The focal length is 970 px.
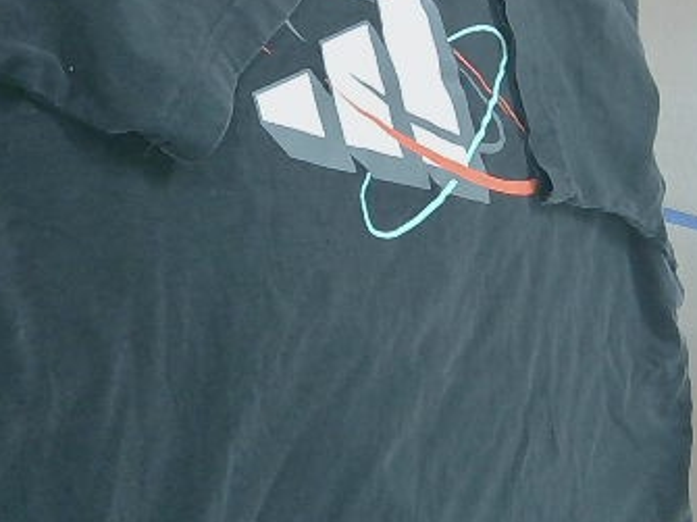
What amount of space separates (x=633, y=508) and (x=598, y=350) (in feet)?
0.32

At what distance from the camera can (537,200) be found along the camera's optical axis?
1.871 ft

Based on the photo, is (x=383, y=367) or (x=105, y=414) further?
(x=383, y=367)

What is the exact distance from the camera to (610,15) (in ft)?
1.97

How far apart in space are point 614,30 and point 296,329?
12.35 inches

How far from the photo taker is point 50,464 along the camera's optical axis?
0.34 metres

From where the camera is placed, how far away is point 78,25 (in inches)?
13.89

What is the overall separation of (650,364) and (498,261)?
164 mm

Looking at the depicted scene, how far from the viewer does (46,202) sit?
35.0 cm

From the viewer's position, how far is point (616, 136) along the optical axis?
612mm

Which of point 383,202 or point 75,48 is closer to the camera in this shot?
point 75,48

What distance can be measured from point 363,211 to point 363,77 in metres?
0.07

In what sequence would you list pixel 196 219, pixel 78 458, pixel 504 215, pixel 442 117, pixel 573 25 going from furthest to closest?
pixel 573 25
pixel 504 215
pixel 442 117
pixel 196 219
pixel 78 458

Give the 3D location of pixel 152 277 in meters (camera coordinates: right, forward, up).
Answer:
(-0.076, 0.378, -0.006)

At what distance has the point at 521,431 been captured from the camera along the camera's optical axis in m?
0.54

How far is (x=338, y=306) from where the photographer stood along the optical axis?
447 mm

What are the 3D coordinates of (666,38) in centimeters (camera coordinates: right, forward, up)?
(23.6, 71.0, 16.5)

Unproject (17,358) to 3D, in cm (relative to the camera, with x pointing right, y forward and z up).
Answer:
(-11.5, 33.7, -3.4)

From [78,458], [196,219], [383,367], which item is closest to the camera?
[78,458]

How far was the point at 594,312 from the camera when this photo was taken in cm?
60.1

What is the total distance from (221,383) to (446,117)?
20.2 cm

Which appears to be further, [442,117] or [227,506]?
[442,117]

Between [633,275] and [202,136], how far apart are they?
35.9 cm
